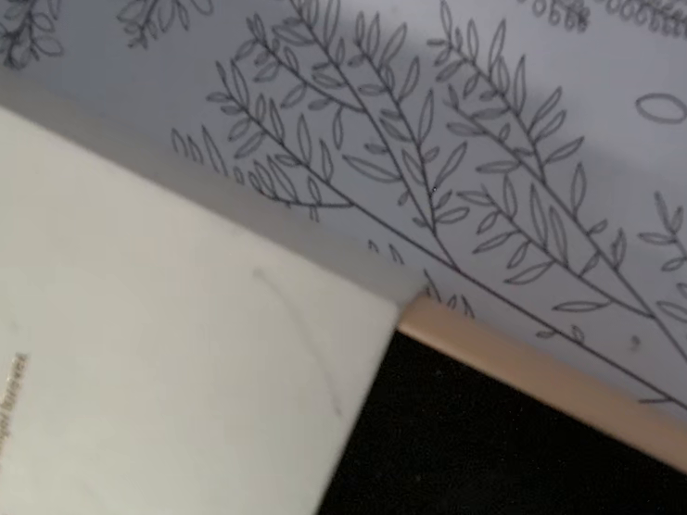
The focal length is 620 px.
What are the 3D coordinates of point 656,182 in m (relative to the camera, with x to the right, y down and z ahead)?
(0.051, -0.011, 0.100)

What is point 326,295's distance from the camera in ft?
0.252

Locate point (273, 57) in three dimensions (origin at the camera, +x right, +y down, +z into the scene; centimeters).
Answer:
(-1.1, -3.1, 11.3)

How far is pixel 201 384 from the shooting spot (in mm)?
81

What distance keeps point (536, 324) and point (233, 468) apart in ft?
0.182

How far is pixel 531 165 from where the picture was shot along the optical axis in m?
0.104

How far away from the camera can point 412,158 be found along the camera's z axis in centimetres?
10.8

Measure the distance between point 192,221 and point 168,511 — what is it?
0.036m

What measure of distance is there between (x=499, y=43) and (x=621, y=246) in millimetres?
37

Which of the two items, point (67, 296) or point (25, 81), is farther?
point (25, 81)

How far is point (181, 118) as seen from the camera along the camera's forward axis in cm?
11.7

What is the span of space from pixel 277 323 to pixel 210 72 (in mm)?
54

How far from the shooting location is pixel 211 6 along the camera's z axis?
0.115m

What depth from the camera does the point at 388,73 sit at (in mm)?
109

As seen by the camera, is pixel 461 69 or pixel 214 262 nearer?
pixel 214 262

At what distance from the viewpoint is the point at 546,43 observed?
4.06 inches

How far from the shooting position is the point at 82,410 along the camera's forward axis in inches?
3.34

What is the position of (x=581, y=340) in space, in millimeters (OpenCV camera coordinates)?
(41, 13, 103)

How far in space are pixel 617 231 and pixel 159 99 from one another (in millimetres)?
81

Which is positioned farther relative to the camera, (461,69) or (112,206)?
(461,69)
